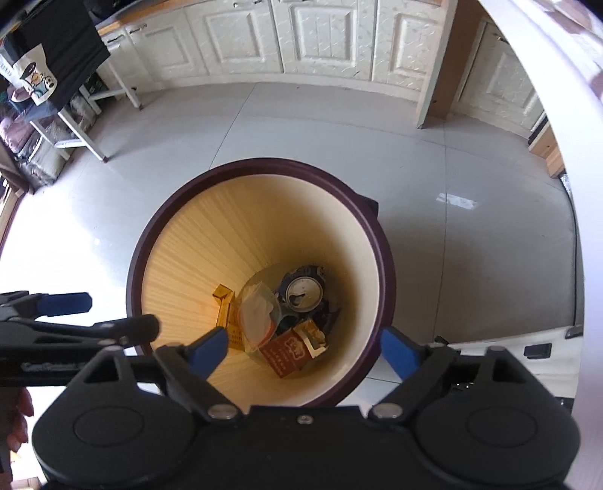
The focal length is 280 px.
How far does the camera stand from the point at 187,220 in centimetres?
27.9

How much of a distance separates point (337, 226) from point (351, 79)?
0.894 m

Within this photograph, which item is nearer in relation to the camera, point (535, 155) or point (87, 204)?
point (535, 155)

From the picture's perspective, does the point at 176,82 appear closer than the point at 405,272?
No

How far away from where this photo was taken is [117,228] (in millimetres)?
849

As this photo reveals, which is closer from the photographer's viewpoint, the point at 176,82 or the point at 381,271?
the point at 381,271

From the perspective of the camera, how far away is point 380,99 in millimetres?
911

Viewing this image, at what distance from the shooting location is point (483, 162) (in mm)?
796

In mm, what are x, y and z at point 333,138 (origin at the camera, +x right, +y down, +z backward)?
(86, -411, -867)

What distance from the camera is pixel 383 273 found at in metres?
0.215

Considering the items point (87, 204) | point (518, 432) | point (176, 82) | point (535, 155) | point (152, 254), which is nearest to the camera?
point (518, 432)

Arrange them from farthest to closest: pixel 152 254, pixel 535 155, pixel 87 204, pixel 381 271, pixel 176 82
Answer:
1. pixel 176 82
2. pixel 87 204
3. pixel 535 155
4. pixel 152 254
5. pixel 381 271

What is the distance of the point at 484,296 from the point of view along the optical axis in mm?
670

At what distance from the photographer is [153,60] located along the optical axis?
34.99 inches

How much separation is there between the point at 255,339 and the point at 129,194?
0.873 metres

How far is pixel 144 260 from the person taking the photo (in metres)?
0.247

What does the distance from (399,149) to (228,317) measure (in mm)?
760

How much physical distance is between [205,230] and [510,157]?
3.480 feet

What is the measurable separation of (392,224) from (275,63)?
76.4 cm

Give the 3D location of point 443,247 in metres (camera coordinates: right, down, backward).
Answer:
(0.378, -0.040, -0.723)

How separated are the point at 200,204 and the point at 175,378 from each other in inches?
9.49

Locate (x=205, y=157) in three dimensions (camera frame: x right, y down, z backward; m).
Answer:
(-0.361, -0.369, -0.895)

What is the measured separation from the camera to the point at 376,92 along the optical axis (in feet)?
3.003
